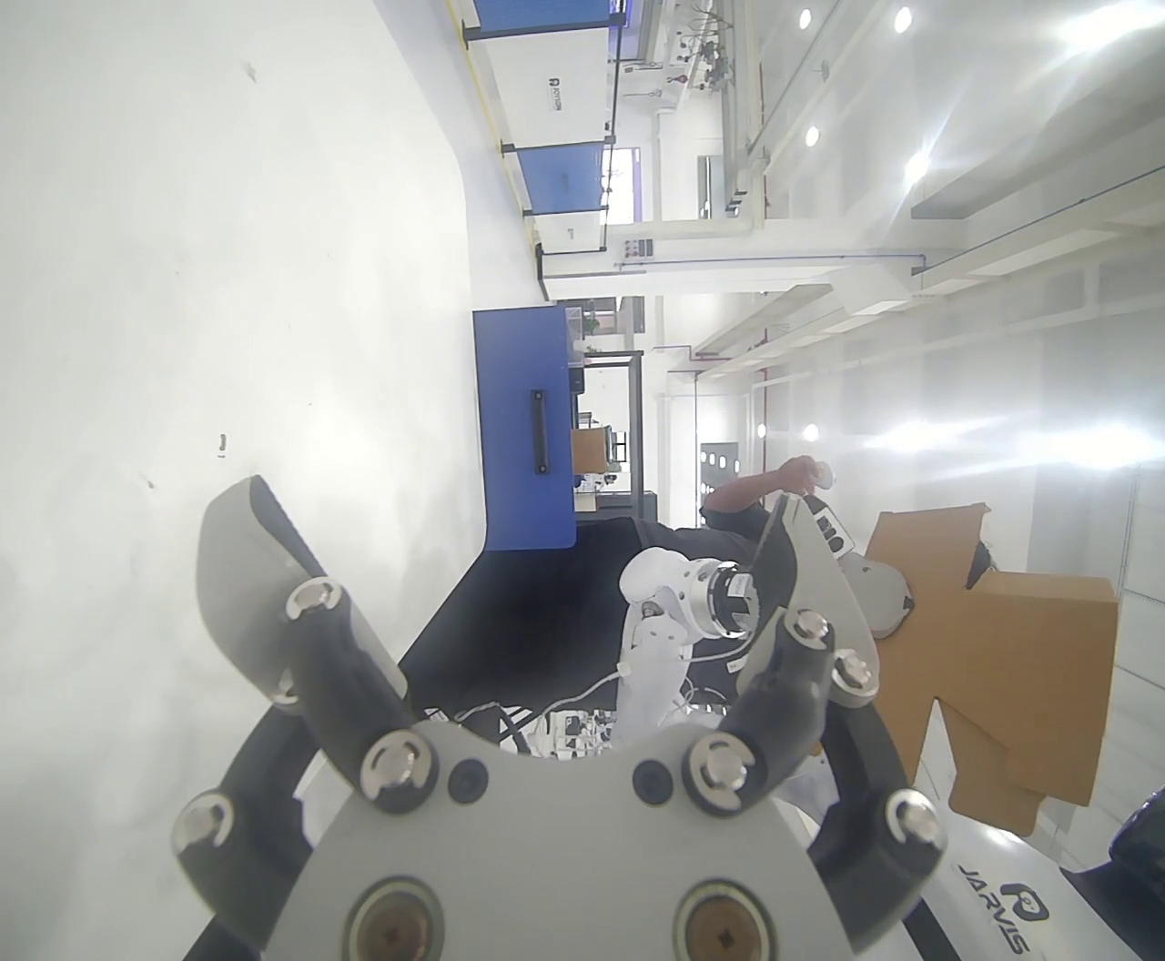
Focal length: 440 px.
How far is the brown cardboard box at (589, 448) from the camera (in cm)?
82.9
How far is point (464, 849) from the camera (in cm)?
5.1
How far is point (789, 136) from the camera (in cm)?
499.5
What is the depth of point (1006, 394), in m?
4.492
